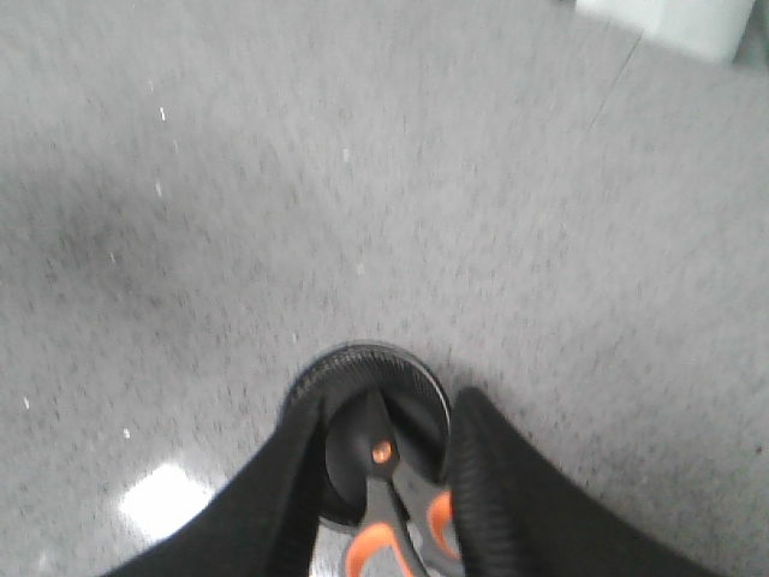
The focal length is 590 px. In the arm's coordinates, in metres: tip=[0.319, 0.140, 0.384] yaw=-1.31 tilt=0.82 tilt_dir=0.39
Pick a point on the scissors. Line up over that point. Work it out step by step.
Scissors: pixel (401, 498)
Spot straight below the gripper: (439, 502)
Gap right in the picture ≈ -0.018 m
Gap up in the picture ≈ 0.003 m
Picture right, in the arm's axes = (cos(yaw), sin(yaw)) = (cos(-1.31), sin(-1.31)) = (0.258, -0.966)
Picture up, in the arm's axes = (-sin(yaw), cos(yaw)) = (0.966, 0.258)
Move = gap right × picture right + gap up × picture up = -0.018 × (0.258, -0.966) + 0.003 × (0.966, 0.258) = (-0.002, 0.018) m
Target = tip + move = (0.319, 0.140) + (-0.002, 0.018) = (0.317, 0.158) m
Length of the move = √((-0.002)² + 0.018²) = 0.018 m
Lined up to begin with (within 0.02 m)? 0.018 < 0.02, so yes
